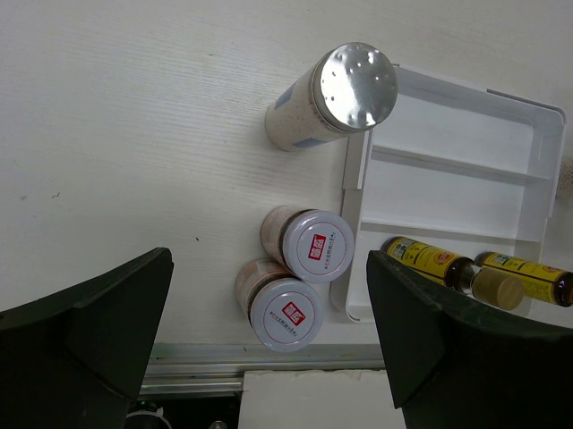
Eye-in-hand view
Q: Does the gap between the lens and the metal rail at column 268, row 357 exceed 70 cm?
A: No
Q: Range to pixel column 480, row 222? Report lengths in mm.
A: Around 448 mm
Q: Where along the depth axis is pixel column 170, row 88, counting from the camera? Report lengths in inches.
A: Around 13.2 in
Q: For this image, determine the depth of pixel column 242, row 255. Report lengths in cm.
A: Around 37.0 cm
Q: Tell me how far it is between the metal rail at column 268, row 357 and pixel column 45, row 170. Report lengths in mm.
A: Around 292 mm
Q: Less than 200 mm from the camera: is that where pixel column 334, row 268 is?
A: No
